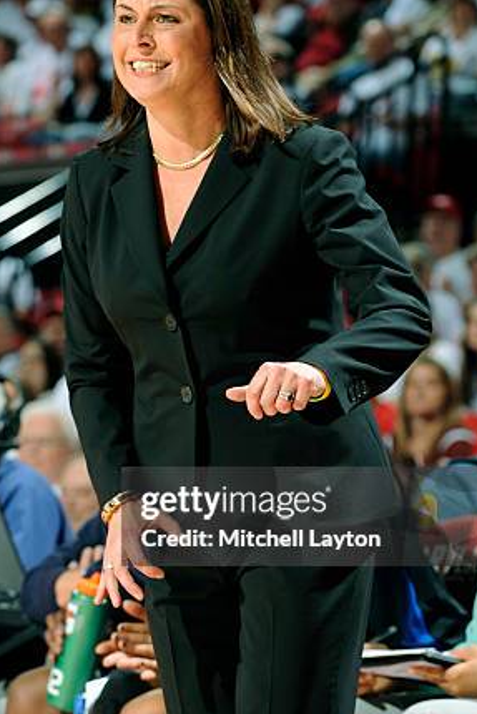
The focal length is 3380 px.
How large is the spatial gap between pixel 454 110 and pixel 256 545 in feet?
43.6

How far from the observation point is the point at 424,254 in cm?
1381

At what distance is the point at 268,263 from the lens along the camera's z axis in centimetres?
413

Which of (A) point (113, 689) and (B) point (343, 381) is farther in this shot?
(A) point (113, 689)

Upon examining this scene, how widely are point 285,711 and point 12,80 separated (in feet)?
62.7

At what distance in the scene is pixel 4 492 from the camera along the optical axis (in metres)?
8.29

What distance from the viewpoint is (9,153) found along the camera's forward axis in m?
21.4

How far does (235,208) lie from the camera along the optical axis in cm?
421

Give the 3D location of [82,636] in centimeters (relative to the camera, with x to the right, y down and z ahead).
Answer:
(-30, 54, 646)

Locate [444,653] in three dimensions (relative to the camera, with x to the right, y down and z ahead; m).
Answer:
(0.36, 0.52, 5.96)

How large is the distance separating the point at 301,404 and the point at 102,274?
63cm

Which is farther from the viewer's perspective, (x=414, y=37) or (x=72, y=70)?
(x=72, y=70)

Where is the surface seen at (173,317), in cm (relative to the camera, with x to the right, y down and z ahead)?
(-8, -5, 416)

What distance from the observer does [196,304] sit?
13.6 feet

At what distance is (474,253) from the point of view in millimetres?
13995

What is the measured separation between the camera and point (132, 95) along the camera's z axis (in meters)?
4.36

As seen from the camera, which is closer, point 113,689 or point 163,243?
point 163,243

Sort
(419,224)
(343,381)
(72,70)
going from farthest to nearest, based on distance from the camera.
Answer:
(72,70) > (419,224) > (343,381)

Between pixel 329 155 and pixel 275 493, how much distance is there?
0.43 meters

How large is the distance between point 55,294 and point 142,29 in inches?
577

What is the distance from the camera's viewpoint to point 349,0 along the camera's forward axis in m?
18.8

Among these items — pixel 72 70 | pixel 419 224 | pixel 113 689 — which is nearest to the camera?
pixel 113 689

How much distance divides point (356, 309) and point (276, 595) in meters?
0.39
